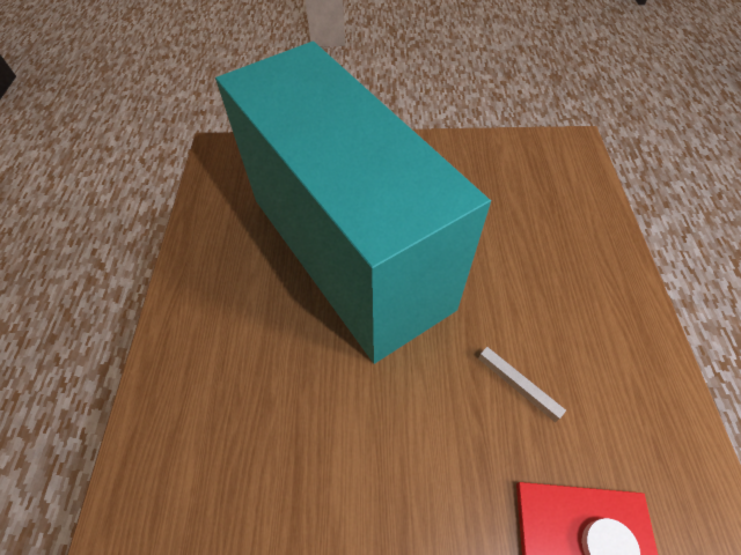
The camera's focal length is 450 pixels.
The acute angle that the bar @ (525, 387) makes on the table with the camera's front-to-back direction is 44 degrees.
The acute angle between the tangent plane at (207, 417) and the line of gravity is 90 degrees.
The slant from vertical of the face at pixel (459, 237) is 0 degrees.
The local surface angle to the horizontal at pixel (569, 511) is 0 degrees.
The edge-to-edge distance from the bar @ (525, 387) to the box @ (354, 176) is 47 millimeters.
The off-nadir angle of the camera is 33 degrees.
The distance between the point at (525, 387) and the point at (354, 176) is 225 millimeters.
